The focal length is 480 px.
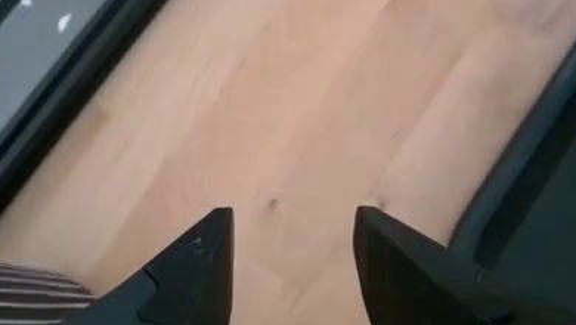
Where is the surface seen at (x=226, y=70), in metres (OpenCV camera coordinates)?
(-0.033, -0.049, 0.253)

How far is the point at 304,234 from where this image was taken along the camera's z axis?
0.224 m

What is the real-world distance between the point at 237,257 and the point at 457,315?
170 mm

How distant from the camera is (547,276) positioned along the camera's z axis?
8.05 inches

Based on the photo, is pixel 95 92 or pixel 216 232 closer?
pixel 216 232

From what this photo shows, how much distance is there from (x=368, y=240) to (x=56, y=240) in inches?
7.96

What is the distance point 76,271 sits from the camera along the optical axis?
0.235m

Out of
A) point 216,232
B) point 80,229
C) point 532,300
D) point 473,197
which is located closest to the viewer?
point 532,300

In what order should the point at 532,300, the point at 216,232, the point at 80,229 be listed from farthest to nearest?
the point at 80,229 → the point at 216,232 → the point at 532,300

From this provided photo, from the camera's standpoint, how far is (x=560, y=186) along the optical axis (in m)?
0.213

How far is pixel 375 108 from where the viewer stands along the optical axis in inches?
9.27

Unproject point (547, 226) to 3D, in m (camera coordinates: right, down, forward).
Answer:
(0.109, 0.027, 0.210)

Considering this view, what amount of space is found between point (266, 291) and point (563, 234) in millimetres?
129

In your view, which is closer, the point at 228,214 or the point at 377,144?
the point at 228,214

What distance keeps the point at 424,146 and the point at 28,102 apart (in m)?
0.205

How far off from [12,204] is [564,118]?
27.5cm

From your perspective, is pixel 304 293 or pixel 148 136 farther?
pixel 148 136

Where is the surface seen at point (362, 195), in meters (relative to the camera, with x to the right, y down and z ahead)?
(0.034, 0.015, 0.225)

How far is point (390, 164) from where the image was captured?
8.95 inches

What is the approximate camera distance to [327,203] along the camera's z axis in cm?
22.7

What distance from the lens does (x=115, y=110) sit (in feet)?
0.842

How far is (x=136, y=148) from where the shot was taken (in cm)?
24.9

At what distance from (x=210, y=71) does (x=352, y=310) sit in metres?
0.140
